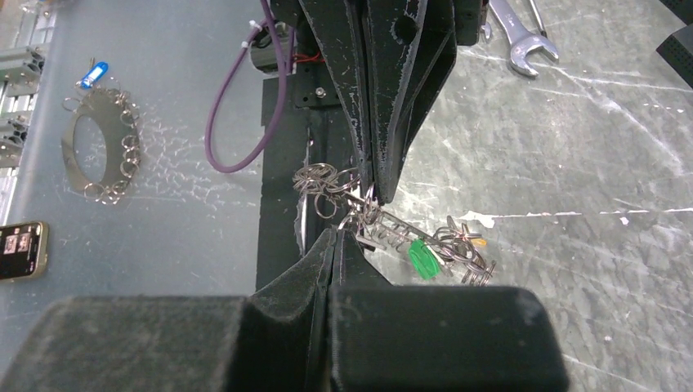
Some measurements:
(1) Can you tell how far the surface at (641, 363) is from the camera (mm)? Roughly is fine.
Solution: 307 millimeters
(2) Can you tell how far the phone at pixel (19, 249) is from the camera (mm)? Roughly is fine.
Solution: 461 millimeters
(3) Can you tell how far the surface at (155, 94) is from the camera (mm)? Roughly is fine.
Solution: 488 millimeters
(4) Can you tell how far the surface at (143, 109) is from the camera (mm)? Roughly is fine.
Solution: 486 millimeters
(5) Can you tell how far the surface at (231, 236) is from the camera (mm)? Roughly is fine.
Solution: 411 millimeters
